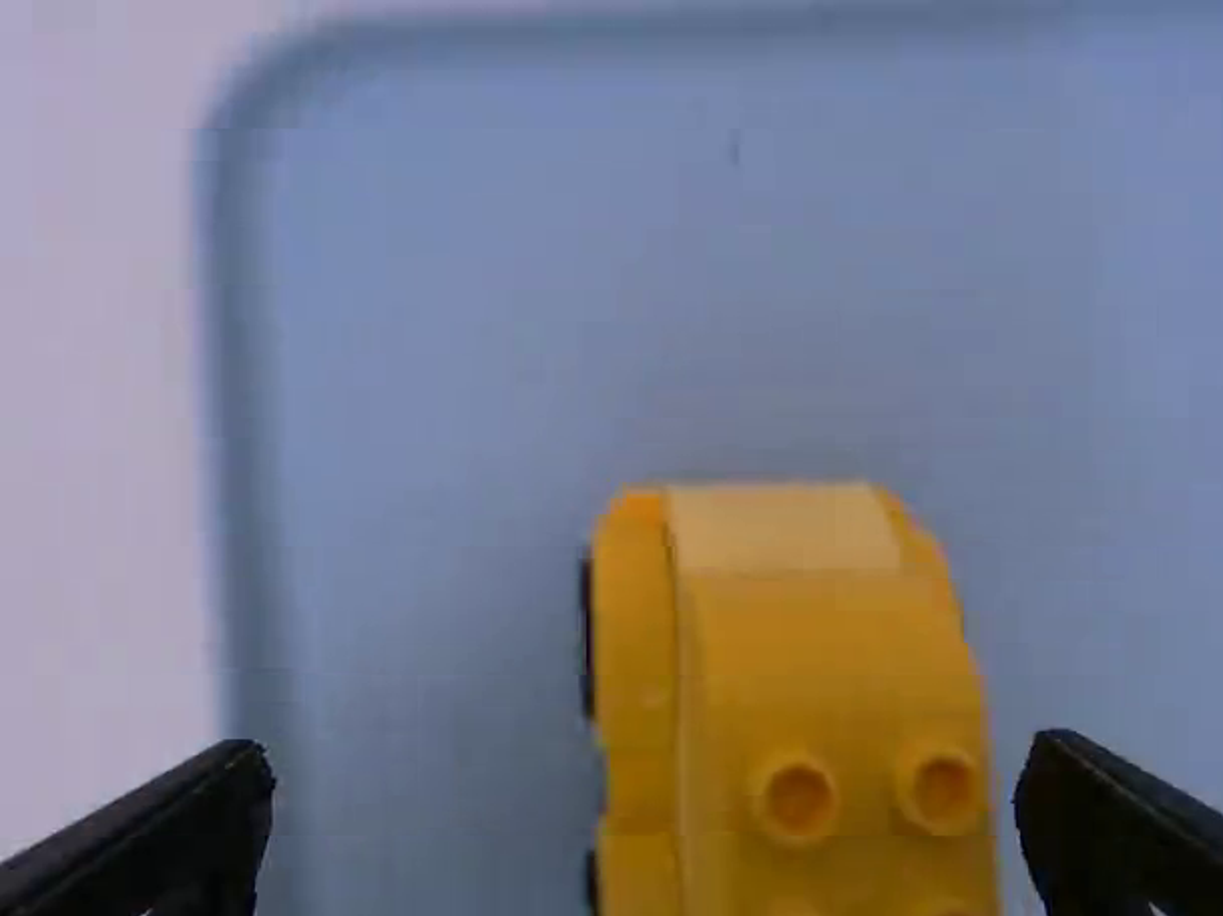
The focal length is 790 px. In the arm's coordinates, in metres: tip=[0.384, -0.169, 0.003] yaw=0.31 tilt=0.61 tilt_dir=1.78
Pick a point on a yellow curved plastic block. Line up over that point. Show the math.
Yellow curved plastic block: pixel (792, 714)
Spot straight below the gripper: (634, 728)
Offset right in the image ≈ 0.013 m
Offset up in the image ≈ 0.009 m
Image right, in the arm's axes = (cos(yaw), sin(yaw)) = (cos(0.31), sin(0.31)) = (0.952, 0.305)
Image up, in the arm's axes = (-sin(yaw), cos(yaw)) = (-0.305, 0.952)
Move = offset right · image right + offset up · image up = 0.013 · (0.952, 0.305) + 0.009 · (-0.305, 0.952) = (0.010, 0.013) m
Target = tip + move = (0.384, -0.169) + (0.010, 0.013) = (0.394, -0.156) m
Distance to move = √(0.010² + 0.013²) = 0.016 m
Lined up before the move (within 0.02 m)? 0.016 < 0.02, so yes
